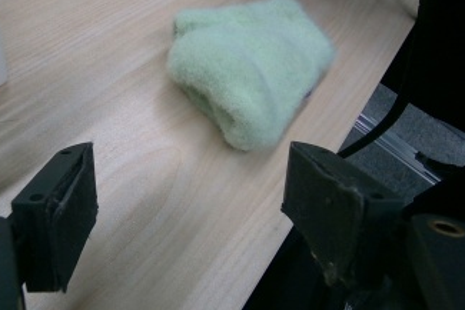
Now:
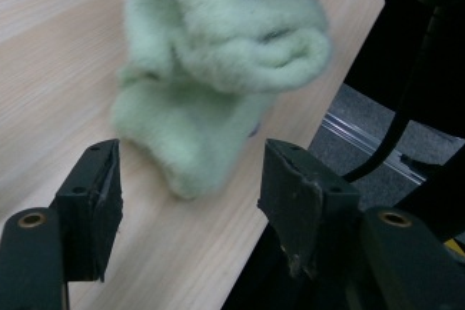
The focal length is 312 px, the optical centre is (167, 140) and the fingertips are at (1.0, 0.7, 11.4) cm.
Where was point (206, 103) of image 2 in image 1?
[269, 55]
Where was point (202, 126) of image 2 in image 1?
[266, 77]
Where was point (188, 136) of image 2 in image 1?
[252, 84]
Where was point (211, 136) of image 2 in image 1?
[272, 89]
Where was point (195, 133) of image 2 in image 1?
[259, 82]
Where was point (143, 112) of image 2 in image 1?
[207, 56]
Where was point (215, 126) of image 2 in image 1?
[276, 79]
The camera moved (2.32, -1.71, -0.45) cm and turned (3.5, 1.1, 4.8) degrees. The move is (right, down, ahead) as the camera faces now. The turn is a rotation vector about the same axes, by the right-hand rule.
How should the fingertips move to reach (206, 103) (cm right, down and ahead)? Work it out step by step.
Match in image 1: (269, 55)
Lens distortion: small
With the camera's turn undone = (269, 55) rotated by (-3.5, -1.1, -4.8) degrees = (254, 68)
Disparity in x = 254 − 206 = 48 px
Pixels from centre = 254 − 167 = 87 px
Depth = (focal length × move right − pixels from centre × move ahead) / disparity = (312 × 2.32 − 87 × (-0.45)) / 48 = (723.84 − (-39.15)) / 48 = 762.99 / 48 = 15.9 cm
Right of the camera = (x − centre x) × depth / focal length = (206 − 167) × 15.9 / 312 = 2.0 cm
Down from the camera = (y − centre y) × depth / focal length = (103 − 140) × 15.9 / 312 = -1.9 cm
From the fingertips = (right, down, depth) − fingertips = (2.0, -1.9, 15.9) − (1.0, 0.7, 11.4) = (1.0, -2.6, 4.5) cm
If I closed now, would that point be between the fingertips? no
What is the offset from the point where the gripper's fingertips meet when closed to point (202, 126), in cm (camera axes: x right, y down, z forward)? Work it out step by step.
Match in image 1: (266, 77)
Lens distortion: small
With the camera's turn undone = (266, 77) rotated by (-3.5, -1.1, -4.8) degrees = (254, 89)
Disparity in x = 254 − 202 = 52 px
Pixels from centre = 254 − 167 = 87 px
Depth = (focal length × move right − pixels from centre × move ahead) / disparity = (312 × 2.32 − 87 × (-0.45)) / 52 = (723.84 − (-39.15)) / 52 = 762.99 / 52 = 14.7 cm
Right of the camera = (x − centre x) × depth / focal length = (202 − 167) × 14.7 / 312 = 1.6 cm
Down from the camera = (y − centre y) × depth / focal length = (126 − 140) × 14.7 / 312 = -0.7 cm
From the fingertips = (right, down, depth) − fingertips = (1.6, -0.7, 14.7) − (1.0, 0.7, 11.4) = (0.6, -1.4, 3.3) cm
If I closed now, would that point be between the fingertips? no
